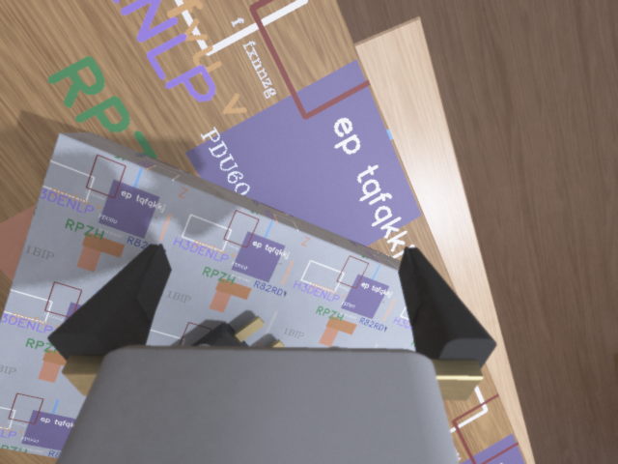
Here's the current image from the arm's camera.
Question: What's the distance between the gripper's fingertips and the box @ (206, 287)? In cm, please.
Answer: approximately 9.5 cm

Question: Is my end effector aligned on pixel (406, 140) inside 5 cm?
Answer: no

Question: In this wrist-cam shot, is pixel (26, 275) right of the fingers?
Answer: no

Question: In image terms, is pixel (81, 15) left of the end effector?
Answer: yes

